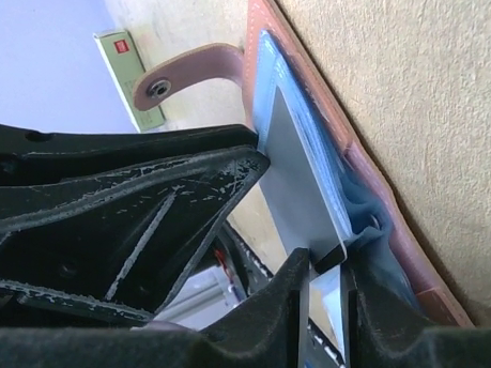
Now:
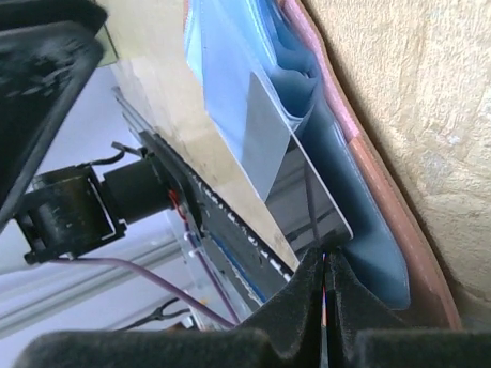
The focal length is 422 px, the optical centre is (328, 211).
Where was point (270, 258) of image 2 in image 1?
[324, 345]
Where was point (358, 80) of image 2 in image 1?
[442, 256]
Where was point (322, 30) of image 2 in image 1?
[400, 198]
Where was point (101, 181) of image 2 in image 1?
hidden
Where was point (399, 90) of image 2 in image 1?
out of view
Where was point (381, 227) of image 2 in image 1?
out of view
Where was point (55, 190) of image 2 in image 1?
hidden
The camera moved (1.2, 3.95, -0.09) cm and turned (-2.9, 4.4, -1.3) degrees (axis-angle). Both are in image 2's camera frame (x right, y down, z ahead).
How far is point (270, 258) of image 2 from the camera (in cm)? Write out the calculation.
In image 1: (324, 345)
Lens distortion: small
Corrected for the turn = (324, 345) rotated by (2.9, -4.4, 1.3) degrees = (289, 322)
Disparity in y = 322 - 258 = 64 px
Pixels from centre = 322 - 211 = 111 px
Depth = (focal length * move down - pixels from centre * move ahead) / disparity = (422 * 3.95 - 111 * (-0.09)) / 64 = (1666.9 - (-9.99)) / 64 = 1676.89 / 64 = 26.2 cm
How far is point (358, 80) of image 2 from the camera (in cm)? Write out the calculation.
In image 1: (442, 256)
Lens distortion: small
Corrected for the turn = (442, 256) rotated by (2.9, -4.4, 1.3) degrees = (407, 236)
Disparity in y = 236 - 80 = 156 px
Pixels from centre = 236 - 211 = 25 px
Depth = (focal length * move down - pixels from centre * move ahead) / disparity = (422 * 3.95 - 25 * (-0.09)) / 156 = (1666.9 - (-2.25)) / 156 = 1669.15 / 156 = 10.7 cm
